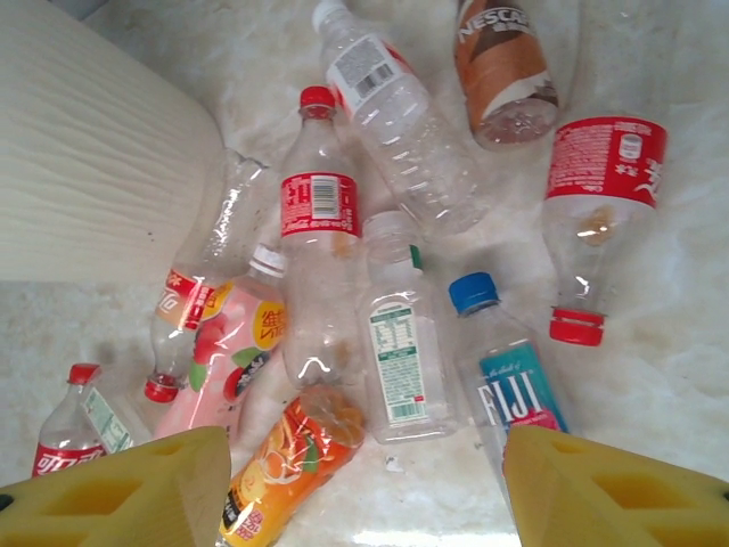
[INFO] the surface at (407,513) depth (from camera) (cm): 33.9
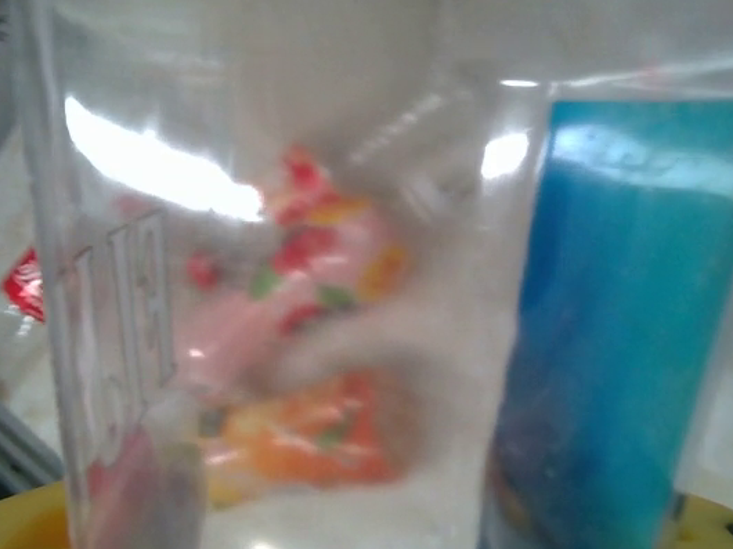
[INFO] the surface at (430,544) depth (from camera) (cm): 30.1
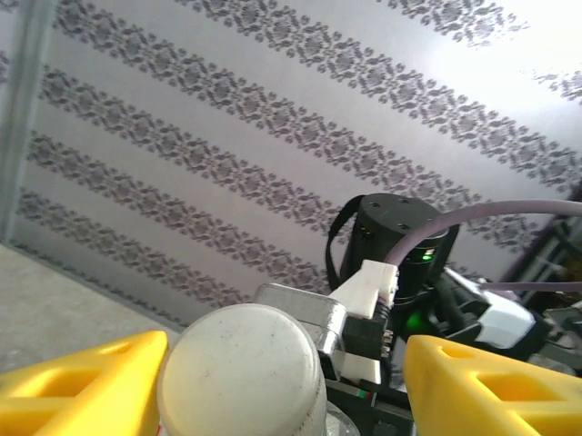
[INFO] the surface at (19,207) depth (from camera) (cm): 77.7
